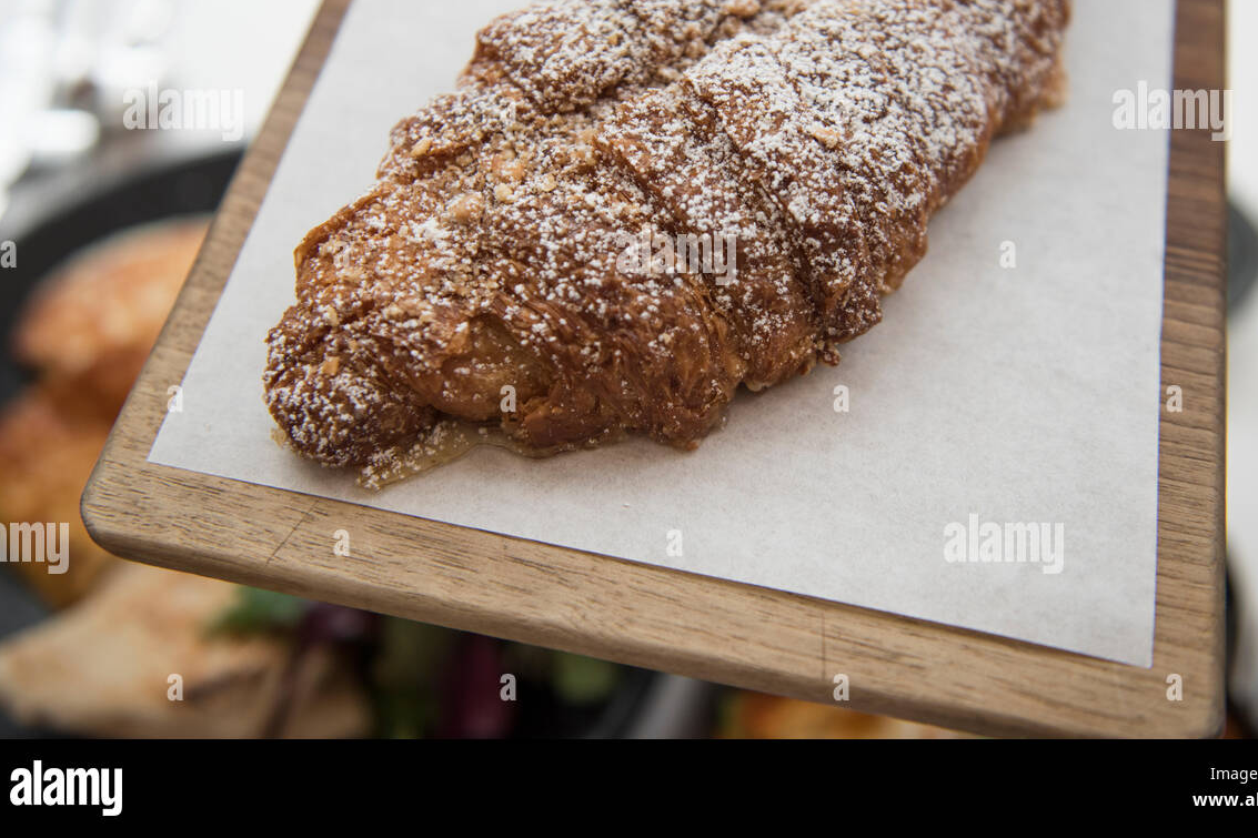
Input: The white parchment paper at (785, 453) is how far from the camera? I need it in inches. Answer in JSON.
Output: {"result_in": 10.6}
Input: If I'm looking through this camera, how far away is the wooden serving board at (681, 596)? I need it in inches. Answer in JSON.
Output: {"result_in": 10.0}
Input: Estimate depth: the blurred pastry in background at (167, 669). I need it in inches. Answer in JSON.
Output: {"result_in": 15.3}
